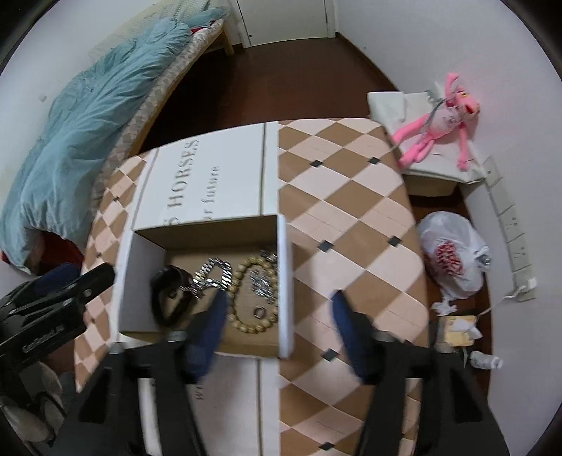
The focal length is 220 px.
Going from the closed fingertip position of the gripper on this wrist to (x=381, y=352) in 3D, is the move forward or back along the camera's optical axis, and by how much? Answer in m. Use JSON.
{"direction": "back", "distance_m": 0.060}

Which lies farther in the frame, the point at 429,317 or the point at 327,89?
the point at 327,89

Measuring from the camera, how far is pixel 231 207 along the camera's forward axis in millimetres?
282

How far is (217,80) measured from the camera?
1.292m

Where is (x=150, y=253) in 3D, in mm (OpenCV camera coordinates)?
(-161, 19, 238)

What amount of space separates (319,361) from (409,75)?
3.941 feet

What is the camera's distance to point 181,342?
0.072 meters

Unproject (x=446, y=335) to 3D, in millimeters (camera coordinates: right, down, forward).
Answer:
(493, 286, 449)

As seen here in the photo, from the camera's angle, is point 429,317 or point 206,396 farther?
point 429,317

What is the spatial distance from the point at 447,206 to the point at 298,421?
83.0 centimetres

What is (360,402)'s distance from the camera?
17.0cm

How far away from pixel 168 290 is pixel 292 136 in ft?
0.946

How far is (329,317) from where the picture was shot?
212 millimetres

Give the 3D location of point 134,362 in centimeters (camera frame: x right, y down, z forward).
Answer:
(-5.8, 4.9, 6.1)

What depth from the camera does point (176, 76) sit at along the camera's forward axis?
2.165 feet

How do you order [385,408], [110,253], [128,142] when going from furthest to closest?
1. [128,142]
2. [110,253]
3. [385,408]

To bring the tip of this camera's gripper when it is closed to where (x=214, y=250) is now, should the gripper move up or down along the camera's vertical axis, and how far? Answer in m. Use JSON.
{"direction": "up", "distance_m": 0.022}

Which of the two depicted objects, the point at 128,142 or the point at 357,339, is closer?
the point at 357,339

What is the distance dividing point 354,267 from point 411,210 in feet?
0.366

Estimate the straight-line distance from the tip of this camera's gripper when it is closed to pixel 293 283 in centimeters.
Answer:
10.4

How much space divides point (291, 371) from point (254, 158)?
0.286m

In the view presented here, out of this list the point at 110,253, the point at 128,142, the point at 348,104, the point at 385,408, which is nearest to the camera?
the point at 385,408

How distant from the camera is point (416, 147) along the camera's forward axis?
53.8 centimetres

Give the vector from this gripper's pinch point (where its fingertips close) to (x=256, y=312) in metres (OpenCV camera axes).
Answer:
(-0.026, 0.044, 0.096)

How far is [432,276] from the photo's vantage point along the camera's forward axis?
583 millimetres

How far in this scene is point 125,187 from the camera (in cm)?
34.6
